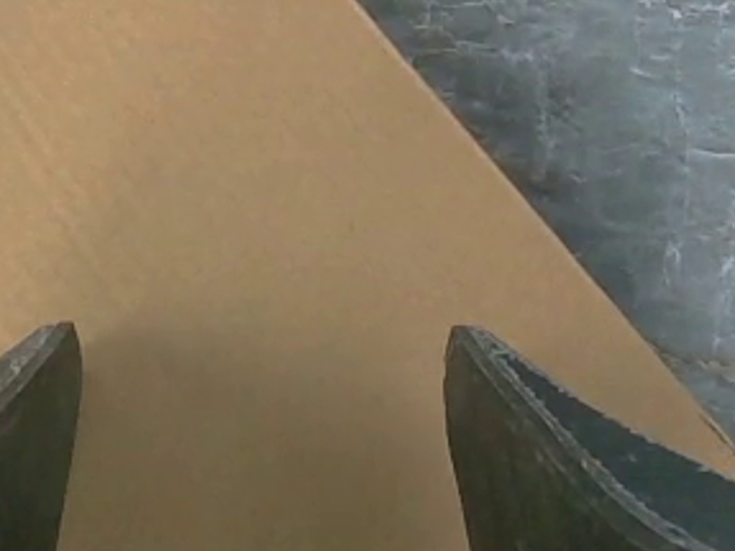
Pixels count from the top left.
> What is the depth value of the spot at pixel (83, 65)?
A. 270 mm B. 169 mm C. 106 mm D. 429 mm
B.
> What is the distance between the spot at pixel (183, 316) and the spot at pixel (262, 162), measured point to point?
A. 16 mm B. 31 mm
B.
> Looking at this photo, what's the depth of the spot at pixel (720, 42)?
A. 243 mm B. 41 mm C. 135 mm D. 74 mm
A.
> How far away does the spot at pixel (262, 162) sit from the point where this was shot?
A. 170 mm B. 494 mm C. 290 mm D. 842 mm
A.
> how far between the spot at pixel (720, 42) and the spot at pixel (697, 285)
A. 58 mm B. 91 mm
A.
